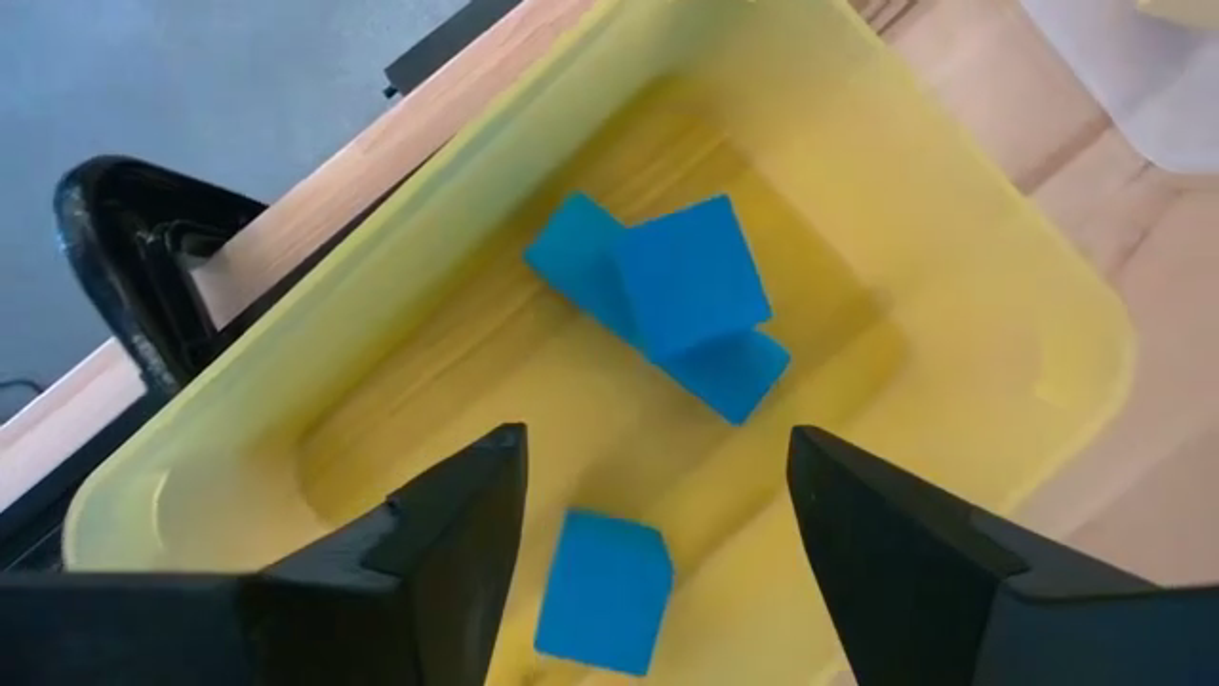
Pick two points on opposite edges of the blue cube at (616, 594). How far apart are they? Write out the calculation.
Physical span ≈ 3.0 cm
Edge pixels: (549, 577), (665, 607)
Apparent span = √((665 - 549)² + (607 - 577)²) = 120 px
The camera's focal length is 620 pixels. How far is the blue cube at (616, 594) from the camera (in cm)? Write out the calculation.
Depth = focal length × physical span / apparent span = 620 × 3.0 / 120 = 15.5 cm
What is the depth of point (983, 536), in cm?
6.8
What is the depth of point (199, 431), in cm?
13.1
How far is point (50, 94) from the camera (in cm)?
99.4
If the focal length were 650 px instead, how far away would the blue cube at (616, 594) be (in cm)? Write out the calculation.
Depth = focal length × physical span / apparent span = 650 × 3.0 / 120 = 16.2 cm
